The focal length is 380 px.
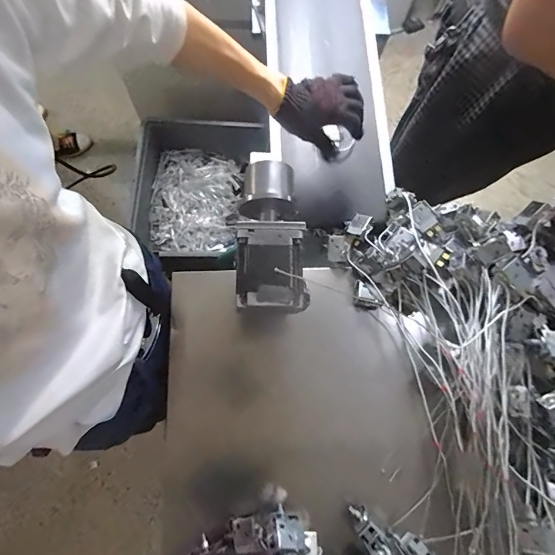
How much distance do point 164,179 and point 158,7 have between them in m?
0.73

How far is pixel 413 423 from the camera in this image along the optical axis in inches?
25.78

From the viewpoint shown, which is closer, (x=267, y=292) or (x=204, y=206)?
(x=267, y=292)

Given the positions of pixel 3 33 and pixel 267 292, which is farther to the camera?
pixel 267 292

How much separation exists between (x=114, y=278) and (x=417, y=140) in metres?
0.78

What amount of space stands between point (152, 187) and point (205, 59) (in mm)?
656

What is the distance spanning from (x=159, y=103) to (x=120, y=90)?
37.75 inches

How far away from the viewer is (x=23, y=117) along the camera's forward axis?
0.917 feet

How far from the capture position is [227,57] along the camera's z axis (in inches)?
20.55

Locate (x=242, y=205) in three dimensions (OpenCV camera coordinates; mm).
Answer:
(-49, -100, 524)

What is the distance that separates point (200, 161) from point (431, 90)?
2.192 feet

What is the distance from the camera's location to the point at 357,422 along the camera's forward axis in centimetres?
70.5

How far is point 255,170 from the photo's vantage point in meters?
0.54

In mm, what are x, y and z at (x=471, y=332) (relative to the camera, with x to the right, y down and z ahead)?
(292, 82, 581)

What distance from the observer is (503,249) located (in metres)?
0.57

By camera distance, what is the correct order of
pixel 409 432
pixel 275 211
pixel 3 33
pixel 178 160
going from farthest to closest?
pixel 178 160 → pixel 409 432 → pixel 275 211 → pixel 3 33

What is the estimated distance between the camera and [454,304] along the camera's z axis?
1.980 feet

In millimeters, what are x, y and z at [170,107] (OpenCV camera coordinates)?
(-295, -470, 1026)

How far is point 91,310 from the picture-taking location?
0.41 metres

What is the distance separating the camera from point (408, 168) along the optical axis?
961mm

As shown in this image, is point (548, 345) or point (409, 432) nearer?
point (548, 345)

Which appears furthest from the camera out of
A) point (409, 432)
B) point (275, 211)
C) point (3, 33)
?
point (409, 432)

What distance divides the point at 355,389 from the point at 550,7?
2.147 feet
